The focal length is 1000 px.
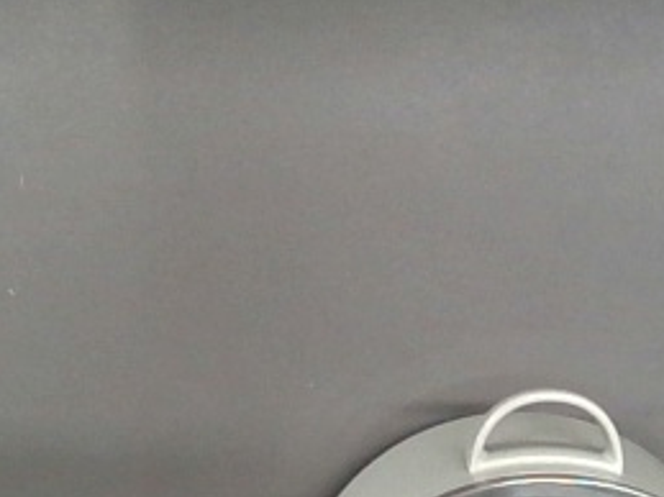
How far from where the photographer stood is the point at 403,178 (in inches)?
22.24

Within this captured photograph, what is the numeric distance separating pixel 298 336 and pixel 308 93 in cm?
13.7

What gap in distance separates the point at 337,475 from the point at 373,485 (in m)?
0.058

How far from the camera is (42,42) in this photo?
1.847 ft

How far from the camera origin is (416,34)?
560 mm

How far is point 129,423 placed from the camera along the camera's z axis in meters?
0.575

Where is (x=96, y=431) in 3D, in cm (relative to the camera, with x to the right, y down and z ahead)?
(-13.9, 10.8, 57.5)

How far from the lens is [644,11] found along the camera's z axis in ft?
1.832

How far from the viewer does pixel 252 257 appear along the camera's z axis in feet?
1.866

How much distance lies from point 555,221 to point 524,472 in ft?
0.560

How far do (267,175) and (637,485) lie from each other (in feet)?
0.854

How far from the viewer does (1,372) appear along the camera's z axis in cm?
57.4

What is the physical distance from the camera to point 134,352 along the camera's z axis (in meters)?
0.573

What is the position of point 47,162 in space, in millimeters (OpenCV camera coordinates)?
(-160, -48, 567)

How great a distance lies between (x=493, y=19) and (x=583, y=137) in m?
0.082

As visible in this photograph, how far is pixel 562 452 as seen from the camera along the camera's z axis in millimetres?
460

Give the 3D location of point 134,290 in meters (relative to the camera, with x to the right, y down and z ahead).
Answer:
(-0.113, 0.025, 0.570)

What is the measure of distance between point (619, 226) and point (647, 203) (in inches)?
0.79
